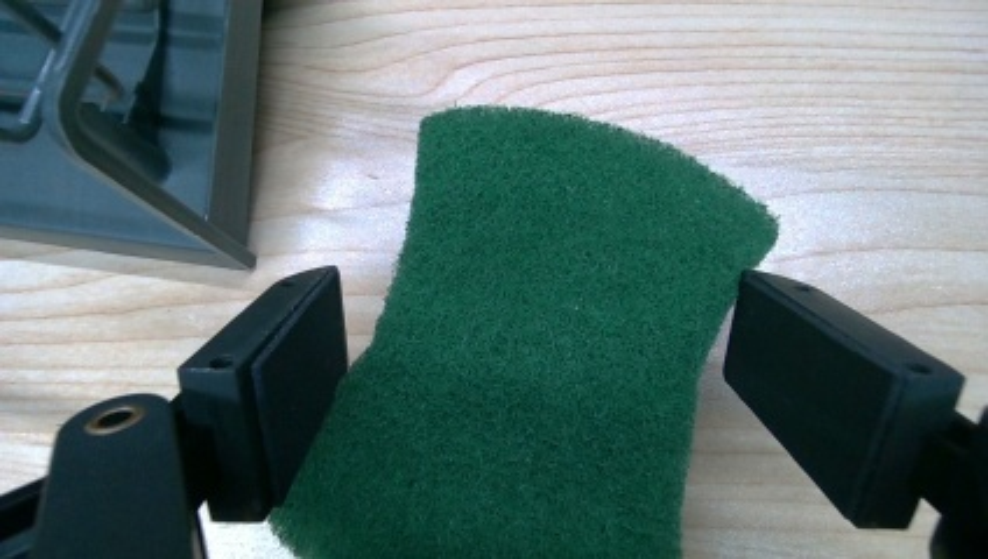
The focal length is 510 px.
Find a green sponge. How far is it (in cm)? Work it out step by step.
Location: (502, 448)
Edge pixels: (380, 318), (692, 412)
Size in pixels = √((692 - 380)² + (412 - 318)²) = 326 px
True size ≈ 5.9 cm
Depth = focal length · true size / size in pixels = 510 · 5.9 / 326 = 9.2 cm
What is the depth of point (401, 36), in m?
0.147
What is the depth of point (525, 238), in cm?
9.7
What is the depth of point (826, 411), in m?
0.071
